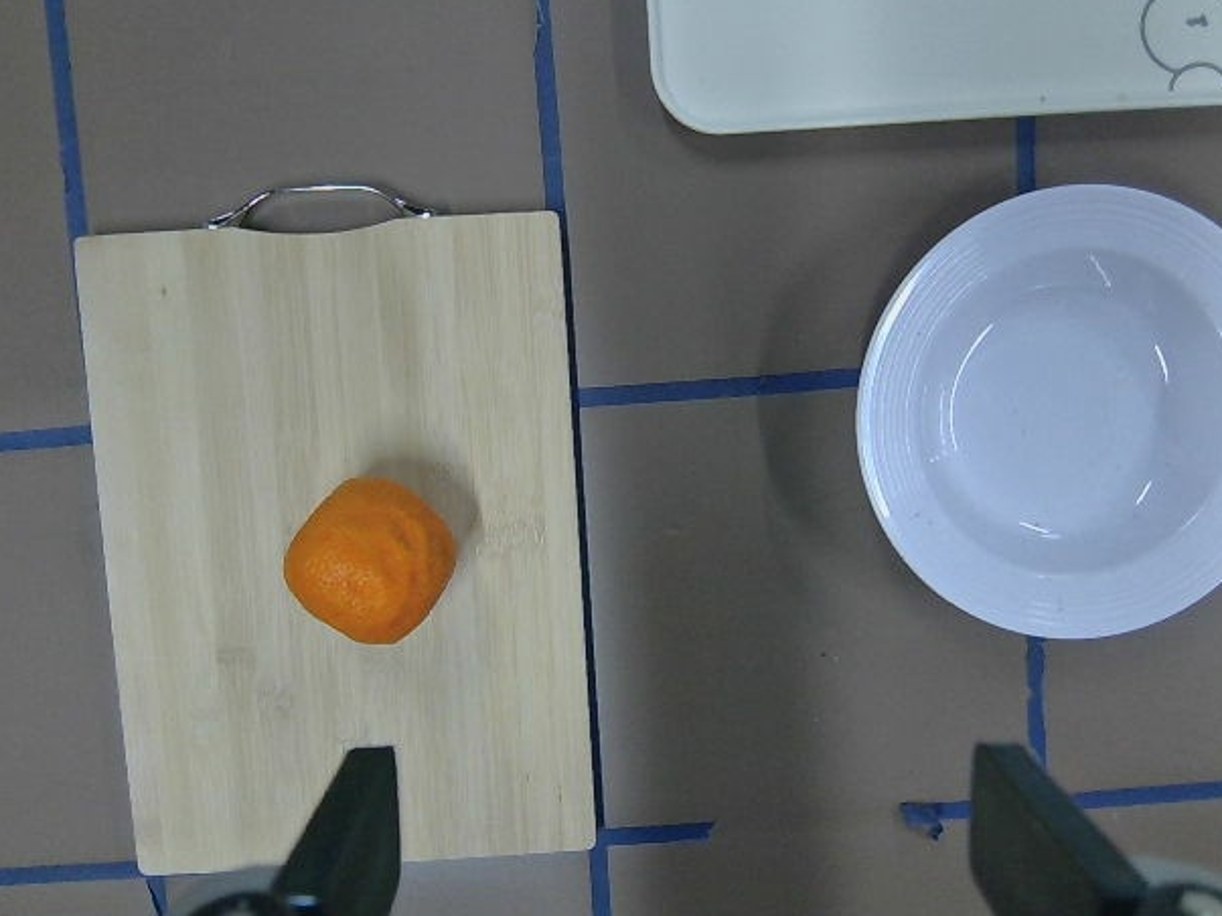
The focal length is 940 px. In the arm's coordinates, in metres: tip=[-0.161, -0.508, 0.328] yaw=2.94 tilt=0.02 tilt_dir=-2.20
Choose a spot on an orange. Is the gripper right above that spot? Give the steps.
Orange: pixel (369, 560)
Spot straight below the gripper: (622, 488)
Gap right in the image: about -0.117 m
Gap up in the image: about -0.023 m
Image right, in the arm's axes = (cos(yaw), sin(yaw)) = (cos(2.94), sin(2.94)) = (-0.980, 0.200)
Image up, in the arm's axes = (-sin(yaw), cos(yaw)) = (-0.200, -0.980)
Move = gap right * image right + gap up * image up = -0.117 * (-0.980, 0.200) + (-0.023) * (-0.200, -0.980) = (0.119, -0.001) m
Target = tip + move = (-0.161, -0.508) + (0.119, -0.001) = (-0.042, -0.509) m
Length of the move = sqrt(0.119^2 + (-0.001)^2) = 0.119 m
Lined up (within 0.02 m)? 0.119 >= 0.02, so no
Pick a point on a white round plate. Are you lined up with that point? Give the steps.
White round plate: pixel (1054, 448)
Spot straight below the gripper: (622, 488)
Gap right in the image: about 0.226 m
Gap up in the image: about 0.020 m
Image right, in the arm's axes = (cos(yaw), sin(yaw)) = (cos(2.94), sin(2.94)) = (-0.980, 0.200)
Image up, in the arm's axes = (-sin(yaw), cos(yaw)) = (-0.200, -0.980)
Move = gap right * image right + gap up * image up = 0.226 * (-0.980, 0.200) + 0.020 * (-0.200, -0.980) = (-0.225, 0.026) m
Target = tip + move = (-0.161, -0.508) + (-0.225, 0.026) = (-0.386, -0.482) m
Length of the move = sqrt((-0.225)^2 + 0.026^2) = 0.226 m
Lined up (within 0.02 m)? 0.226 >= 0.02, so no
